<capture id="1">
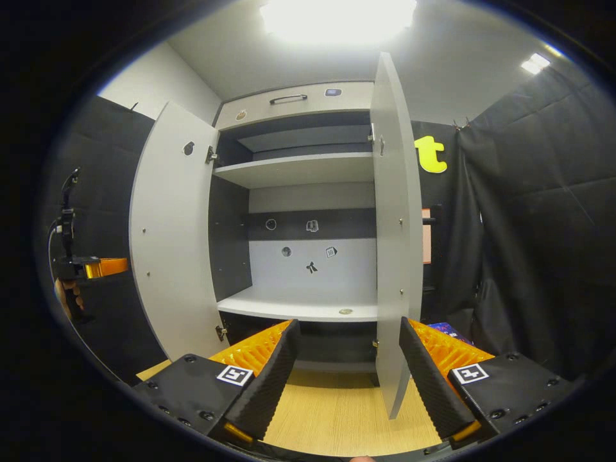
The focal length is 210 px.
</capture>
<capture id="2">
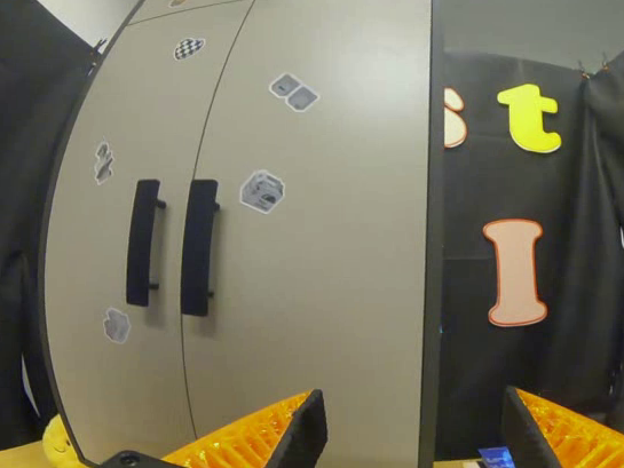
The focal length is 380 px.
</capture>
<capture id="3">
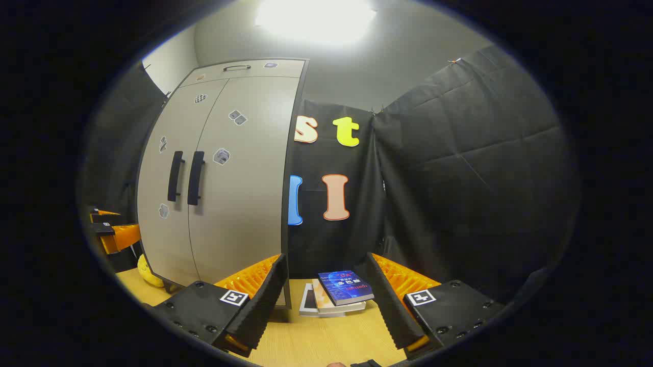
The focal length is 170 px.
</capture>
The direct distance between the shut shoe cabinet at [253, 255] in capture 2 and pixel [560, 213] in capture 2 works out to 901 mm.
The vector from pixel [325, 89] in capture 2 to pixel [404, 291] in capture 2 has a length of 257 mm.
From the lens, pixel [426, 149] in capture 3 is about 602 mm away.
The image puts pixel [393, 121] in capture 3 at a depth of 802 mm.
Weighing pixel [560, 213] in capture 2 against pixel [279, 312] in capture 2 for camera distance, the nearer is pixel [279, 312] in capture 2.
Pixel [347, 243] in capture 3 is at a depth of 917 mm.
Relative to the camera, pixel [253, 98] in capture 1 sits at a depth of 470 mm.
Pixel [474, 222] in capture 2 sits 916 mm from the camera.
